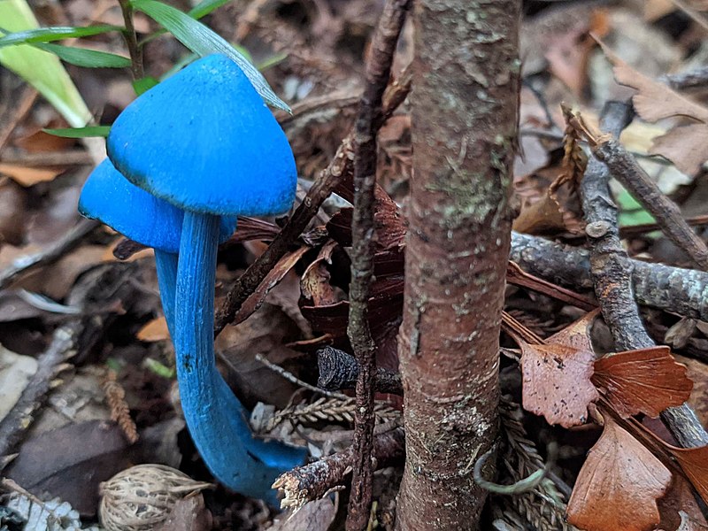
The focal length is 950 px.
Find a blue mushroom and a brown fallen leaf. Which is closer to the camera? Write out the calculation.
Blue mushroom: pixel (210, 182), depth ≈ 14.2 cm
Brown fallen leaf: pixel (72, 462), depth ≈ 18.7 cm
Compare the depths: 14.2 < 18.7
Closer to the camera: blue mushroom
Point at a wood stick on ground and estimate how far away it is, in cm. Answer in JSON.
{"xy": [306, 210], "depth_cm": 16.5}
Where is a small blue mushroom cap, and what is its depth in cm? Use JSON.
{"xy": [206, 143], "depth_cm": 14.2}
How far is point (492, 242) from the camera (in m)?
0.131
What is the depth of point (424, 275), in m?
0.133
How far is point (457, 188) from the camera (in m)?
0.126
